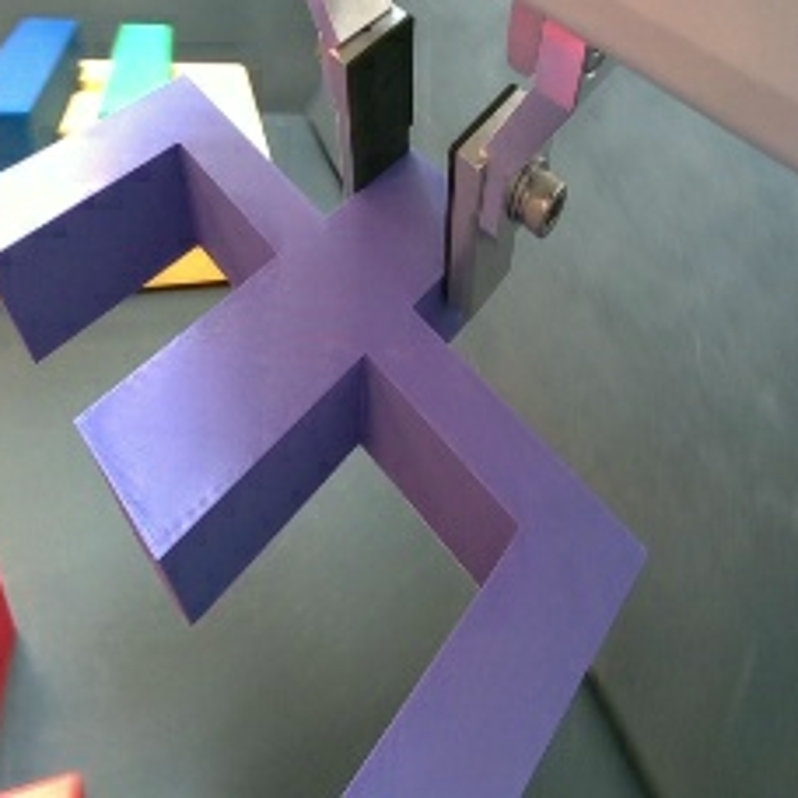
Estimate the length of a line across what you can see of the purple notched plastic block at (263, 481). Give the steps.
Actual size: about 7.0 cm
Edges: (148, 548), (464, 367)
Size in the image = sqrt((464 - 148)^2 + (548 - 367)^2) = 364 px
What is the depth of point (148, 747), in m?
0.171
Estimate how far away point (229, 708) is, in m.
0.181
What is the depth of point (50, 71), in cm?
34.8
